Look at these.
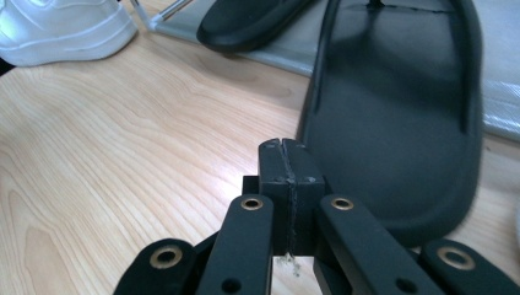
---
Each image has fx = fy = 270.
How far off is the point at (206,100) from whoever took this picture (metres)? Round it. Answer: 0.26m
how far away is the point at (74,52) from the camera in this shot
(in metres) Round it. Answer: 0.35m
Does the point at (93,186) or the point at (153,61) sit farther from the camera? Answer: the point at (153,61)
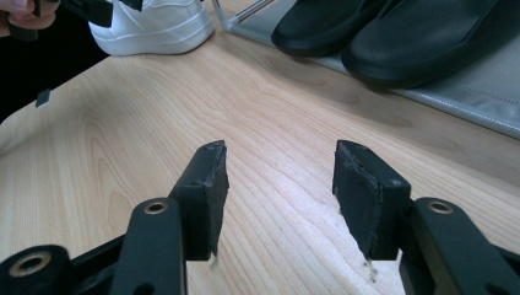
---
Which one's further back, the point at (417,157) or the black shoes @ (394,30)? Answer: the black shoes @ (394,30)
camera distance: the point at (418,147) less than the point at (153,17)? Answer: yes
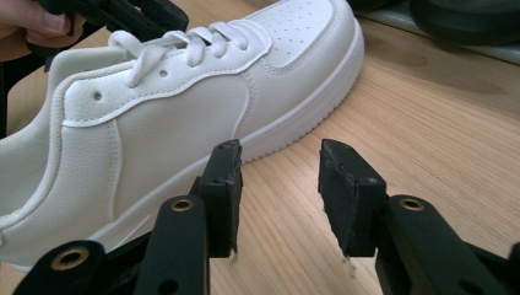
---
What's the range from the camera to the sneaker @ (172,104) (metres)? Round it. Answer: 0.13m
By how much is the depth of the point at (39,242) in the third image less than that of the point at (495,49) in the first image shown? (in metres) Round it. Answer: 0.07m
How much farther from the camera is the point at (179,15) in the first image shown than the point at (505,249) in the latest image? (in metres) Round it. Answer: 0.25m
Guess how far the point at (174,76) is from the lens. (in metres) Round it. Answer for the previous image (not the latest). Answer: 0.36m
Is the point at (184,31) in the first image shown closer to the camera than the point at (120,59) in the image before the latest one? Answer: yes
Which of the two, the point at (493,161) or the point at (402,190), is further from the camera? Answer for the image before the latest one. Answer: the point at (493,161)
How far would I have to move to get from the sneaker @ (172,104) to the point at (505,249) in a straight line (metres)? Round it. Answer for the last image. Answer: 0.17m
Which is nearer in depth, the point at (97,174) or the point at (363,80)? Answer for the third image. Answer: the point at (97,174)
